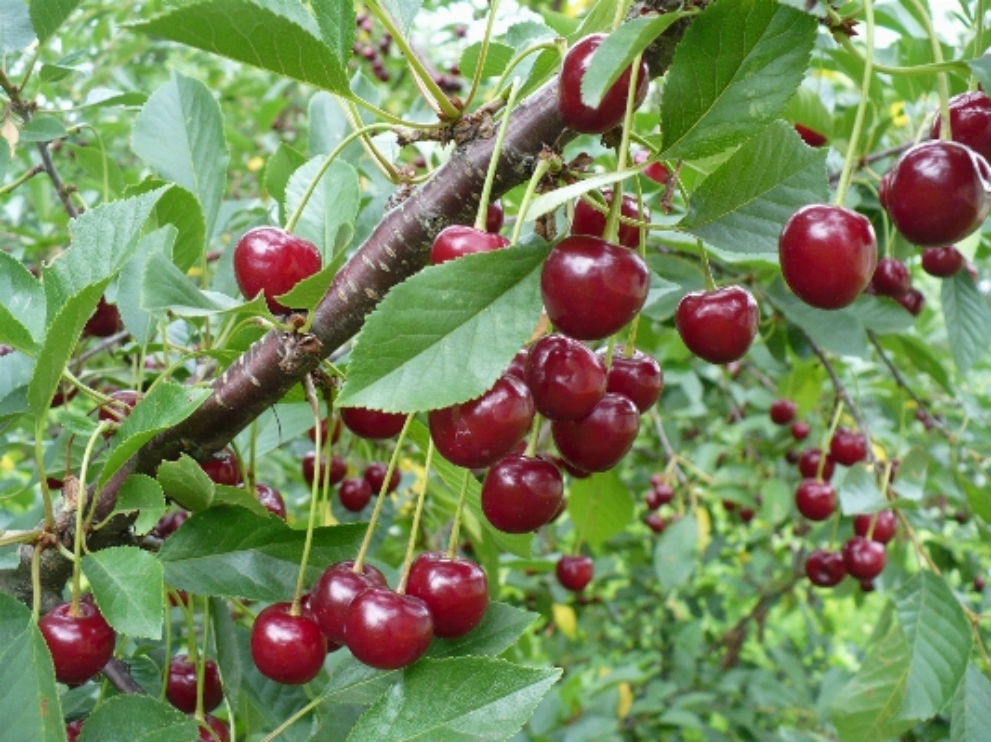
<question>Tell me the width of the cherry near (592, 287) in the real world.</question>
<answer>20 millimetres</answer>
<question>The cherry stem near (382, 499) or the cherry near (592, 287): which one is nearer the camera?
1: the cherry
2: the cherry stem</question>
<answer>1</answer>
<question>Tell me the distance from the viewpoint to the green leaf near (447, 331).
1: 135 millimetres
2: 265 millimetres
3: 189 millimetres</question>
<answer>2</answer>
